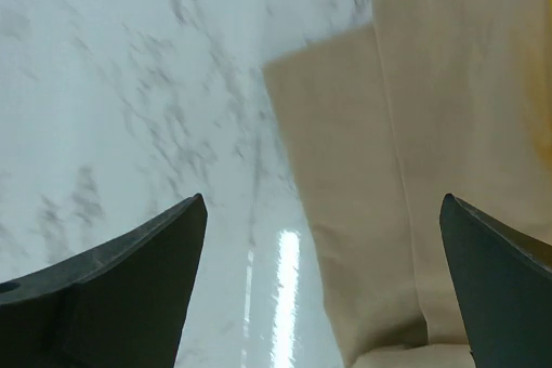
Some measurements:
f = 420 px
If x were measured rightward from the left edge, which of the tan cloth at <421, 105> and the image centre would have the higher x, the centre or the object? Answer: The object.
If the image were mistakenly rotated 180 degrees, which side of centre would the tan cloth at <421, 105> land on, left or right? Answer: Left.
